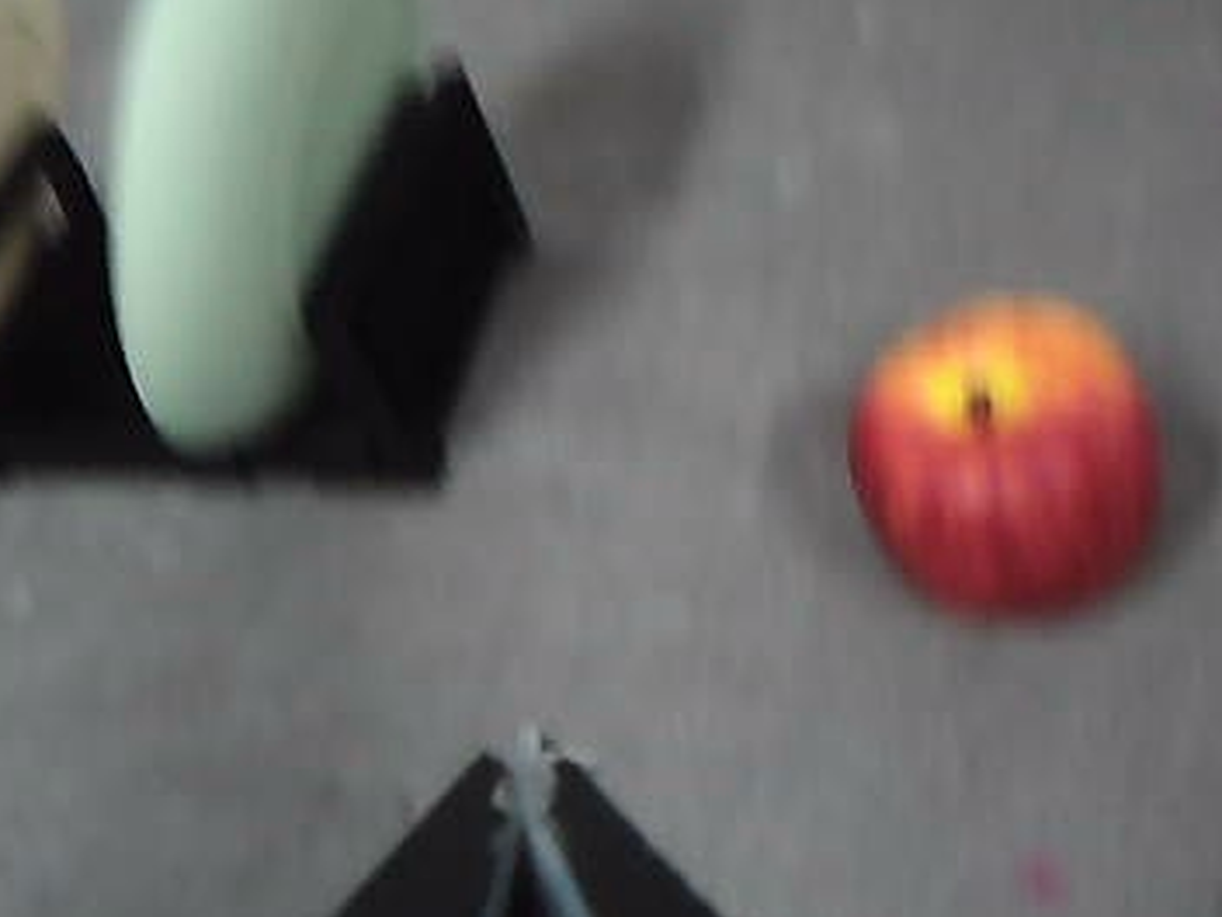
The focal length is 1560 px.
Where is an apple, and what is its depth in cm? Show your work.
Position in the image: (1005, 453)
Edge pixels: (939, 321), (1080, 604)
Apparent span = √((1080 - 939)² + (604 - 321)²) = 316 px
Real span ≈ 7.8 cm
Depth = focal length · real span / apparent span = 1560 · 7.8 / 316 = 38.5 cm
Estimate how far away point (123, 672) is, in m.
0.478
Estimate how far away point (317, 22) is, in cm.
40.1
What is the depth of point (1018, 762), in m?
0.377
